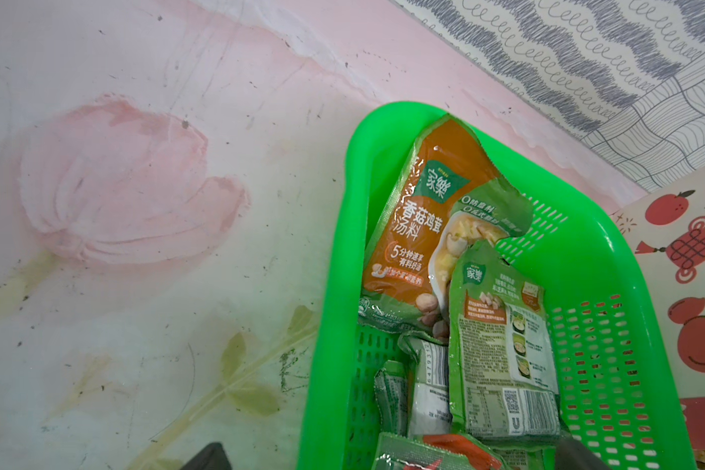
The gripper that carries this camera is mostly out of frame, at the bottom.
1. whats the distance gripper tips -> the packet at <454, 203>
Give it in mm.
198 mm.
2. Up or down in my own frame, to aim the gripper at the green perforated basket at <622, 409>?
Down.
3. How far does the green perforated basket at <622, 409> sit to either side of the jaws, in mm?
Right: 173 mm.
